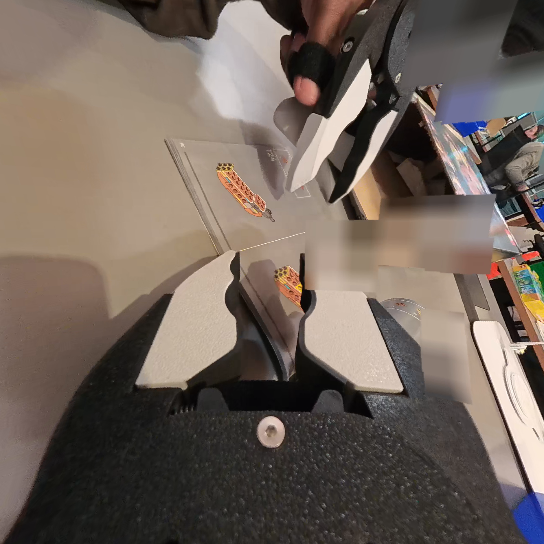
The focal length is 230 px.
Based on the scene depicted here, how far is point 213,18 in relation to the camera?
193 mm

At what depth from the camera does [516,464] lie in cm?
29.8

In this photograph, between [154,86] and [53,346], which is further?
[154,86]

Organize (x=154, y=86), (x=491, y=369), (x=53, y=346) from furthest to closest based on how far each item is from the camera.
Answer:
(x=491, y=369)
(x=154, y=86)
(x=53, y=346)

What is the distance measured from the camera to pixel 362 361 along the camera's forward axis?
7.0cm

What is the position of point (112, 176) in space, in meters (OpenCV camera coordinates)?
(-0.094, -0.056, 0.136)

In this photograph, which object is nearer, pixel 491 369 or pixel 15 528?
pixel 15 528

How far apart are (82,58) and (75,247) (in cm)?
13.4

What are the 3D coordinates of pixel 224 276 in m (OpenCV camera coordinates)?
(-0.021, 0.002, 0.104)

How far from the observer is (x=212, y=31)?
0.203 metres

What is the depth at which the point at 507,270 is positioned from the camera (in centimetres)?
128.0

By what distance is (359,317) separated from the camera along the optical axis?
85 millimetres

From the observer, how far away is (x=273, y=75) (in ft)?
0.933

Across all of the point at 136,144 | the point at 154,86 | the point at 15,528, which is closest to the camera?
the point at 15,528

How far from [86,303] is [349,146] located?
0.243 m

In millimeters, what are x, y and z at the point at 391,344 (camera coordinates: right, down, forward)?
(39, 24, 75)

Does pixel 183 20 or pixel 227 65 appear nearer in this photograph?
pixel 183 20

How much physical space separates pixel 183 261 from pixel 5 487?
0.109 m

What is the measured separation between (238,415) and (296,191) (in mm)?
212

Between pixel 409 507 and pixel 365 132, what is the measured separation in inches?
9.31

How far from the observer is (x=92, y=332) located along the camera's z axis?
10.7cm

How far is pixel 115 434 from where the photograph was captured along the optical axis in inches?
2.05

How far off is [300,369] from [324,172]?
0.253 metres
